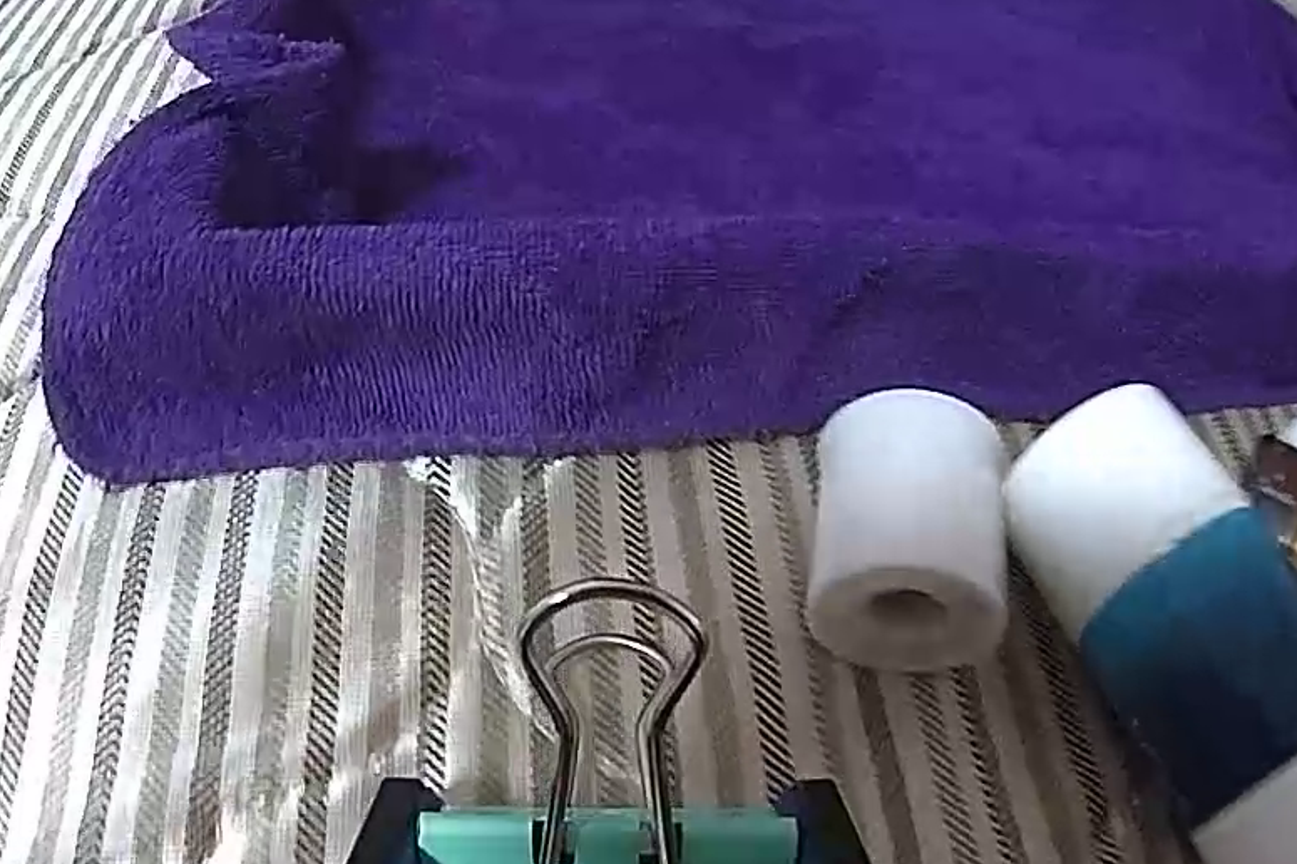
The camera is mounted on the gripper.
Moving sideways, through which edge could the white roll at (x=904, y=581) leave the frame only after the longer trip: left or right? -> left
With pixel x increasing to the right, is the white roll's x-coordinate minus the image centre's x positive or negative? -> positive
